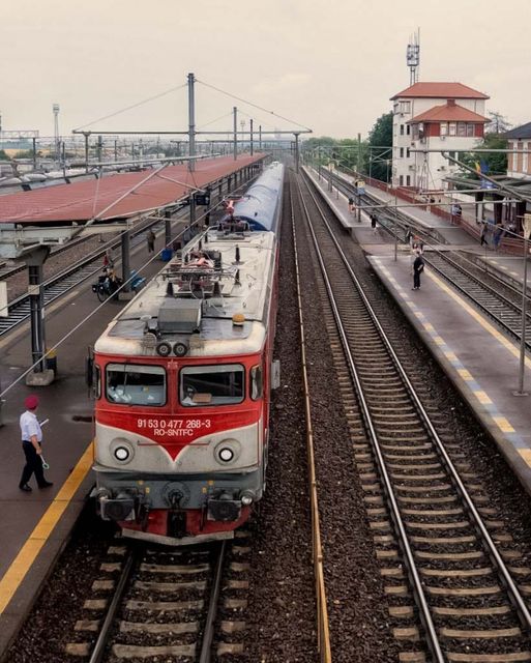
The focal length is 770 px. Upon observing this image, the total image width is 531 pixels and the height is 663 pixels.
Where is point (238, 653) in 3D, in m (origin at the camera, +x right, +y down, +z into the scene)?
(-0.27, 3.21, 7.72)

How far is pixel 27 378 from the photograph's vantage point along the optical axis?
51.1ft

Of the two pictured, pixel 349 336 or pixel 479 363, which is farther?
pixel 349 336

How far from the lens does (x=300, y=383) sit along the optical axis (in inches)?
633

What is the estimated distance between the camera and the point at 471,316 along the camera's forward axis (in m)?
22.0

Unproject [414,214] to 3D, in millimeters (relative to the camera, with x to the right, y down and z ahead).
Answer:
(10057, -7857, 52094)

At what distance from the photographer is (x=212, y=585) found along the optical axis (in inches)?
346

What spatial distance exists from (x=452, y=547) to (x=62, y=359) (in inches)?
400

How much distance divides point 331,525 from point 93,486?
11.2 feet

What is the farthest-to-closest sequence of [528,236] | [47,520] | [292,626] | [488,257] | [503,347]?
[488,257] > [503,347] > [528,236] > [47,520] > [292,626]

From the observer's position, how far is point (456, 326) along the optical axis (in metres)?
20.6

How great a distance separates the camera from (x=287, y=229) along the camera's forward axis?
1725 inches

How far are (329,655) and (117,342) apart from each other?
4.25 meters

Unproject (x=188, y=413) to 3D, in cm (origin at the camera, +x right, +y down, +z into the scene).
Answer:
(-88, 95, 888)

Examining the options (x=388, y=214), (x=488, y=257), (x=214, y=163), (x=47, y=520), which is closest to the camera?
(x=47, y=520)

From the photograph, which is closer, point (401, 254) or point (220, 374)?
point (220, 374)

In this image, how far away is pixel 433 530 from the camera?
10.3 meters

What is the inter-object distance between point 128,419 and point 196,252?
5.20m

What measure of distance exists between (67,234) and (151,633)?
7.34 meters

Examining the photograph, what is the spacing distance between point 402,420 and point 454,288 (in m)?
12.8

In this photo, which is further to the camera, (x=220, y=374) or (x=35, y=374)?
(x=35, y=374)

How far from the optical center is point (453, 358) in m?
17.4

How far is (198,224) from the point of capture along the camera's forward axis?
138 feet
